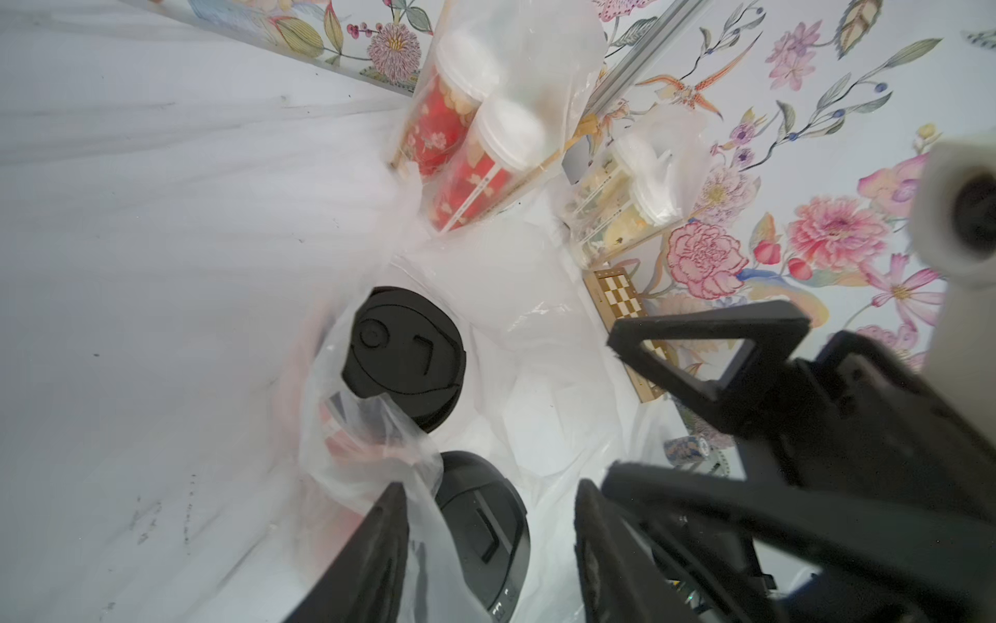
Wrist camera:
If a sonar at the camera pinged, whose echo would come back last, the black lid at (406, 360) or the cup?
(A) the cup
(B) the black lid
A
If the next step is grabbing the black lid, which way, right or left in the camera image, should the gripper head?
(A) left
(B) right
A
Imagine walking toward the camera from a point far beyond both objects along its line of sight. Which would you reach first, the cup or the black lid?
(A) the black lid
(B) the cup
B
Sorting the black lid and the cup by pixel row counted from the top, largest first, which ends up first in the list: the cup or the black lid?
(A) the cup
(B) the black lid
B
